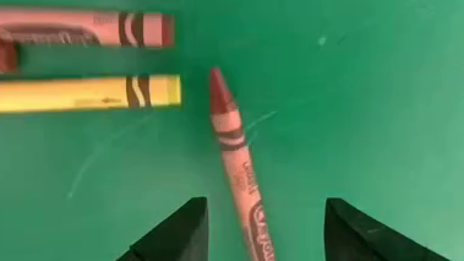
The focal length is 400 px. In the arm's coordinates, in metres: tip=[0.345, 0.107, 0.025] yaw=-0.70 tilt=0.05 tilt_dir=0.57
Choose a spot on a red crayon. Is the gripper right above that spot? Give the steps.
Red crayon: at (245, 194)
Spot straight below the gripper: (267, 185)
Error right in the picture ≈ -0.006 m
Error up in the picture ≈ 0.000 m
Picture right, in the arm's axes = (cos(yaw), sin(yaw)) = (cos(-0.70), sin(-0.70)) = (0.765, -0.644)
Picture up, in the arm's axes = (-sin(yaw), cos(yaw)) = (0.644, 0.765)
Move = error right * picture right + error up * picture up = -0.006 * (0.765, -0.644) + 0.000 * (0.644, 0.765) = (-0.005, 0.004) m
Target = tip + move = (0.345, 0.107) + (-0.005, 0.004) = (0.340, 0.111) m
Distance to move = sqrt((-0.005)^2 + 0.004^2) = 0.006 m
Lined up (within 0.02 m)? 0.006 < 0.02, so yes
